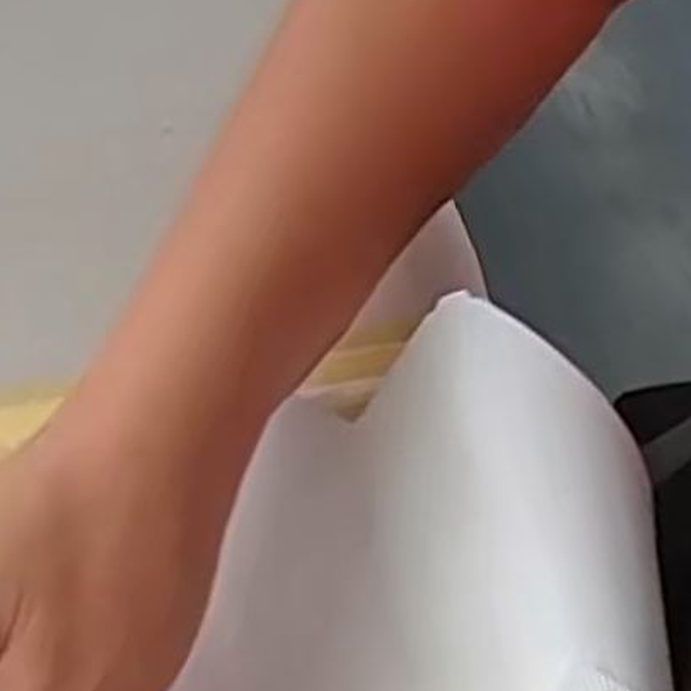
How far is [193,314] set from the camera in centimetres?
28.1

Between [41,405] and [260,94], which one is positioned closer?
[260,94]

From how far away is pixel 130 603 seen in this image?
9.11 inches

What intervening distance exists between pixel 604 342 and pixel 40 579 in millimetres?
1258

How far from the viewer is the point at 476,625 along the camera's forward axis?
0.976 ft

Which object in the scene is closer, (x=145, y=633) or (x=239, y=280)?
(x=145, y=633)

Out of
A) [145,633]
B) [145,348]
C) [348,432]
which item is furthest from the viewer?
[348,432]

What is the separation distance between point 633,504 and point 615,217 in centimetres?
108.5

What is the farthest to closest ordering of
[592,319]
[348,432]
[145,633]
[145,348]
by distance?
1. [592,319]
2. [348,432]
3. [145,348]
4. [145,633]

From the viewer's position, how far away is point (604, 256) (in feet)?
4.498

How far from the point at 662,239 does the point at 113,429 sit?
1.196 metres

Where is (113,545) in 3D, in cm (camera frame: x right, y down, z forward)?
(-4.5, 3.8, 23.4)

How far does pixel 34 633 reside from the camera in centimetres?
21.9

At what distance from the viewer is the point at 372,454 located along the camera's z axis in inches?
12.46

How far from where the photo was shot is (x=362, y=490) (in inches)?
12.26

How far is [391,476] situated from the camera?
313mm

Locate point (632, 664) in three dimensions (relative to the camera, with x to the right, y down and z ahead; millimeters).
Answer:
(64, 71, 287)

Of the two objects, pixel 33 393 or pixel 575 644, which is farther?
pixel 33 393

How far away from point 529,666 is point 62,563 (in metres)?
0.120

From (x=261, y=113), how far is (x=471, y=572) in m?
0.122

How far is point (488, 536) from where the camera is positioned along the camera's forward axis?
0.302 metres

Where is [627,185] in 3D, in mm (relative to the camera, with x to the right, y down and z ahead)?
(298, -172, 1324)

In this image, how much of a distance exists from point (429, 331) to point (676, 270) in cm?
114.0
